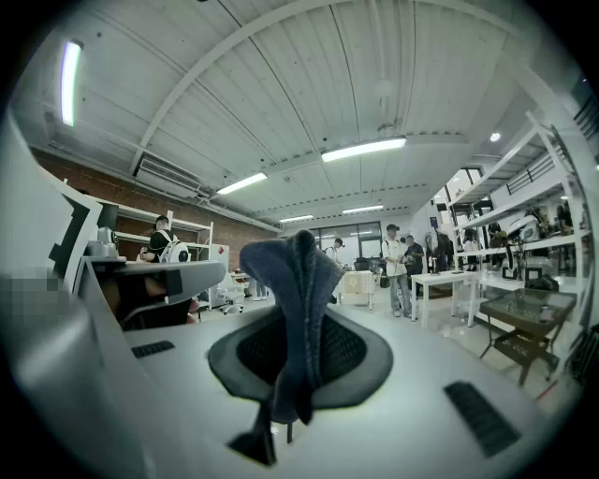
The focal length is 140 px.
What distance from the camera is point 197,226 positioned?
2637mm

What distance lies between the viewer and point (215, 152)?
1.96m

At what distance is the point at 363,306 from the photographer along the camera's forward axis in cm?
284.9

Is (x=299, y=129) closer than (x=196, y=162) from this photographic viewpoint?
Yes

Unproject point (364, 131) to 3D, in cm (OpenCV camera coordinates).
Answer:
(88.3, -153.8, 168.7)

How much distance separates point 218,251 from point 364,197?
4010 mm

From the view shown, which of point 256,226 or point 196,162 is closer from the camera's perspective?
point 196,162

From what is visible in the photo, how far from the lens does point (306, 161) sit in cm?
219.3

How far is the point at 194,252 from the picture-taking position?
116.72 inches

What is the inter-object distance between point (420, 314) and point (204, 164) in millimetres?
4778

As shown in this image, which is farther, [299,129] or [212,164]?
[212,164]

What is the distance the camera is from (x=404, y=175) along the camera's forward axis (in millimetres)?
2705

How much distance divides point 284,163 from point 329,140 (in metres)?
0.89

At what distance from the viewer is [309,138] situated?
6.199 ft

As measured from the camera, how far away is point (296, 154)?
223.1cm

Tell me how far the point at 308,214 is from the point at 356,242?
7.133 ft

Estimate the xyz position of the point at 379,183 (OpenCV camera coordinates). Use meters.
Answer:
(1.887, -1.335, 3.171)

